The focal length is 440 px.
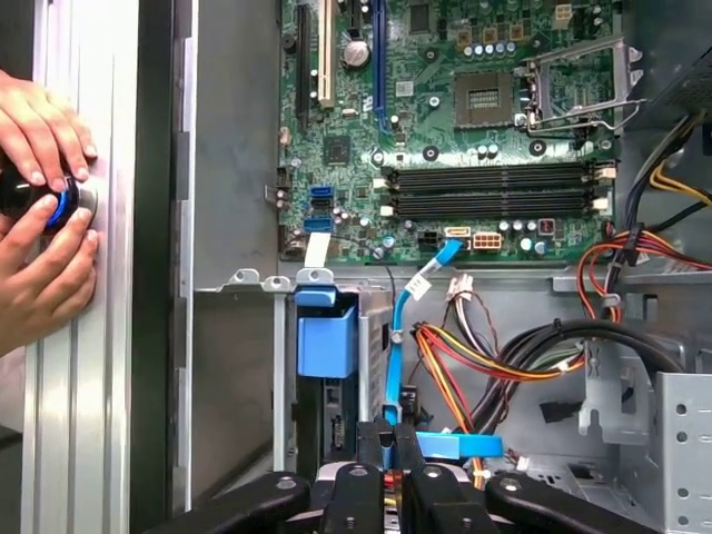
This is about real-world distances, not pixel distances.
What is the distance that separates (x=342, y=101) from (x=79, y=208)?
261mm

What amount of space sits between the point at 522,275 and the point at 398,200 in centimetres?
10.5

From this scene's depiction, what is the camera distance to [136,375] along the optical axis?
19.8 cm

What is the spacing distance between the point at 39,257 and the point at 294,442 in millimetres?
313

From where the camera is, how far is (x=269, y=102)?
343 mm

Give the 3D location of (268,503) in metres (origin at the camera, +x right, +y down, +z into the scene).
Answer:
(-0.020, 0.052, 0.098)

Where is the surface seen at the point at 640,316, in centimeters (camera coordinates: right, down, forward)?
(19.4, 3.0, 29.7)

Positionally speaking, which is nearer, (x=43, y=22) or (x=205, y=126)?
(x=205, y=126)

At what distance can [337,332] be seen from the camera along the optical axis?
194 mm

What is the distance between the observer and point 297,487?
0.10 m

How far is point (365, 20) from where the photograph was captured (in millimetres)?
339

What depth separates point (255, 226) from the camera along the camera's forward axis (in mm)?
319

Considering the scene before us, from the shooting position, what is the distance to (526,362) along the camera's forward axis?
0.28m

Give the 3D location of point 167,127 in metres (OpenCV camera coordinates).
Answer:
(-0.085, -0.066, 0.197)

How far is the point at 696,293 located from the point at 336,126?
0.843 feet

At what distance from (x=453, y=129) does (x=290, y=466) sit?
25.2cm

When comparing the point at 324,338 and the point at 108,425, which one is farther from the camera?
the point at 108,425

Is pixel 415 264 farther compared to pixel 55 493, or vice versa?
pixel 55 493

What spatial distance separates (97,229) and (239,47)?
231 millimetres

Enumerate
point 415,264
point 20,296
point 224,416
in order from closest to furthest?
point 224,416, point 415,264, point 20,296

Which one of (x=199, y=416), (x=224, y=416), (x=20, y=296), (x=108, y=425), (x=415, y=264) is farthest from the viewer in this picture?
(x=108, y=425)

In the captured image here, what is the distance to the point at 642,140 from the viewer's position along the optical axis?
30.4 centimetres

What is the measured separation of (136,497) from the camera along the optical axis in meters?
0.20
